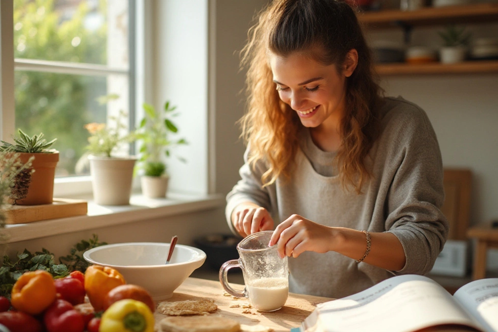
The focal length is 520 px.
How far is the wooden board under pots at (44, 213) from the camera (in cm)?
138.3
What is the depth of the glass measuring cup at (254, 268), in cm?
113.6
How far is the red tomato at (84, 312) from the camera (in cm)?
97.9
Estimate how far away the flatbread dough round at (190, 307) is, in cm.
109.9
